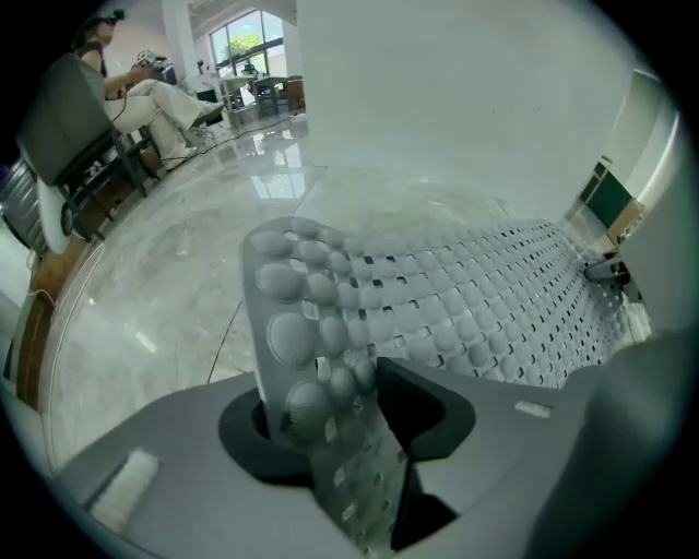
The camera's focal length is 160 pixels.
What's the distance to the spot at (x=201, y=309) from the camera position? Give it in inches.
5.8
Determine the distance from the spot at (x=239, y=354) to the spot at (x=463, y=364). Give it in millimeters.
192
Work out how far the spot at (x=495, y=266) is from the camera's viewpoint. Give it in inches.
6.8
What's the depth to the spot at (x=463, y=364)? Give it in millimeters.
111
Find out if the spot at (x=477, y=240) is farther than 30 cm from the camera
No
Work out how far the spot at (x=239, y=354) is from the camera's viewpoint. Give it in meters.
0.125
